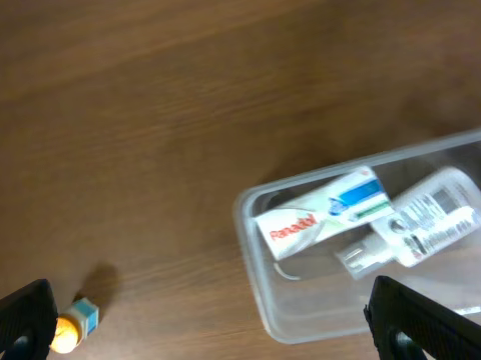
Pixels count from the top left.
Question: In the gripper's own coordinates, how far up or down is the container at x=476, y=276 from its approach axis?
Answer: 166 mm down

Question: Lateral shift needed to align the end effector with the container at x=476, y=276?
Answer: 274 mm right

